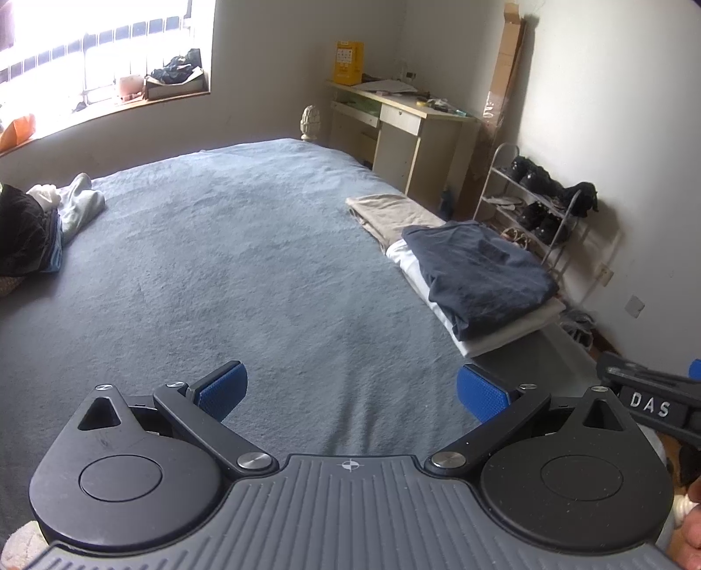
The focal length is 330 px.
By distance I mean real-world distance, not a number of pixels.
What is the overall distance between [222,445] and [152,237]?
71.3 centimetres

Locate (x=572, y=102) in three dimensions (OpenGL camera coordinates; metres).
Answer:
(0.958, 0.829, -1.019)

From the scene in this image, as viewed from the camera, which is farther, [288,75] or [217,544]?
[288,75]

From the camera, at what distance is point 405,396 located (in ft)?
1.458

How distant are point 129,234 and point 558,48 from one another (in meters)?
1.744

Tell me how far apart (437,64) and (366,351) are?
5.664 ft

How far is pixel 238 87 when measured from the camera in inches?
55.27

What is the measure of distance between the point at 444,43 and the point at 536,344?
66.30 inches

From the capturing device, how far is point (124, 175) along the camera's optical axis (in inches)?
33.60

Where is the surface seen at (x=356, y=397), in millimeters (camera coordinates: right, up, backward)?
(6, -141, -436)

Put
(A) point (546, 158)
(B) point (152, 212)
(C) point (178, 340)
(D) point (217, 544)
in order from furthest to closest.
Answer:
(A) point (546, 158) > (B) point (152, 212) > (C) point (178, 340) > (D) point (217, 544)

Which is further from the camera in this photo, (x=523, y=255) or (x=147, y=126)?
(x=147, y=126)

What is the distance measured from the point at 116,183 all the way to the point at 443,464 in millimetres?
1141

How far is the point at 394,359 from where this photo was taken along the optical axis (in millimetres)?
488

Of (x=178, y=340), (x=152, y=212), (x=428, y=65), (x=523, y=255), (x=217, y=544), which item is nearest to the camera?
(x=217, y=544)

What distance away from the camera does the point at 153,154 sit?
137.0 cm

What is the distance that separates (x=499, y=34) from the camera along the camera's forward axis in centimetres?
111.5

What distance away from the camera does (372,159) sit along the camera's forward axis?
5.794 feet

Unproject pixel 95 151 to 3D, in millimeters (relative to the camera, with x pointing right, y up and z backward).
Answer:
(-1306, 725, -1185)

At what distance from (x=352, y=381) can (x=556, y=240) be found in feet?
3.721

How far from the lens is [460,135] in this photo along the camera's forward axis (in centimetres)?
142.4

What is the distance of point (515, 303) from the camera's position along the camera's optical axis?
49.4cm

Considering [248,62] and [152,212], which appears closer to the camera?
[152,212]
